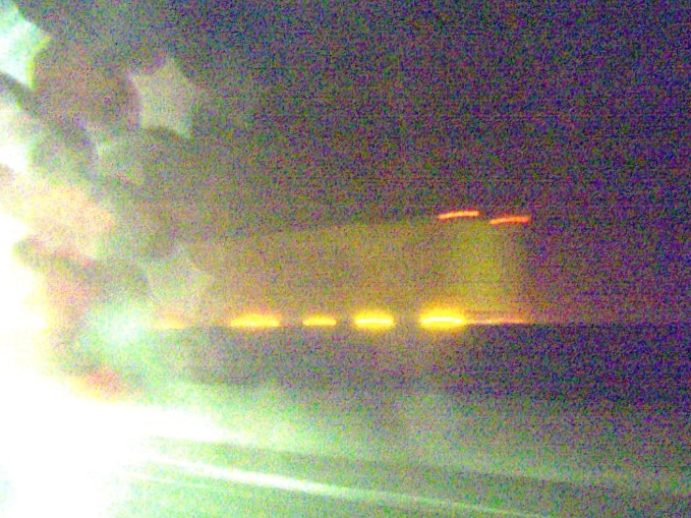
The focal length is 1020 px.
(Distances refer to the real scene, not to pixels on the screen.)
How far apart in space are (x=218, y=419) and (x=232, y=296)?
2703 centimetres

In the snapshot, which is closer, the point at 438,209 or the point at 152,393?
the point at 152,393

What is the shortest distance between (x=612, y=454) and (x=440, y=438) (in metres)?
1.72

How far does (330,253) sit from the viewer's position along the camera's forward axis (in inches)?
1316

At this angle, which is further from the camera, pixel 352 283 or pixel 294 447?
pixel 352 283

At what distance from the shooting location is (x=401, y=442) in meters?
8.71

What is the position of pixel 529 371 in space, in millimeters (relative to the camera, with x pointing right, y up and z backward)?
(1631, -976, -8838)

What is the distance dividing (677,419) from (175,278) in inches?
1385

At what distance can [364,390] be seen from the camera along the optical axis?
30.2ft

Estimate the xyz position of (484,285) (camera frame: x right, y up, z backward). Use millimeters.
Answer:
(4272, -799, -30784)

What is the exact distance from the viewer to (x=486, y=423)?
8039mm

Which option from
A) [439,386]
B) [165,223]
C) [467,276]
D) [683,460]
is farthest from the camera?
[467,276]

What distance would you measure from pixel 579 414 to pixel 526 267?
77.9 feet

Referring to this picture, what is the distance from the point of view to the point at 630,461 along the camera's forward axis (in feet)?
22.8

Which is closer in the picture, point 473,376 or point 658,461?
point 658,461

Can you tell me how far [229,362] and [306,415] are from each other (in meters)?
3.04

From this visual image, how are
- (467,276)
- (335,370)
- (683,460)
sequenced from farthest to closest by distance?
1. (467,276)
2. (335,370)
3. (683,460)

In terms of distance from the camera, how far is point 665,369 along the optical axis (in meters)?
8.10

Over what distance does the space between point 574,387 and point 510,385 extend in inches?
24.3

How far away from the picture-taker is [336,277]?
3336 cm

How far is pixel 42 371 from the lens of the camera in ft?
48.5

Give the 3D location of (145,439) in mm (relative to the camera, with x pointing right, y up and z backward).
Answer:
(-2240, -1987, -11726)

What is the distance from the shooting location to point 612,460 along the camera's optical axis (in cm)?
711
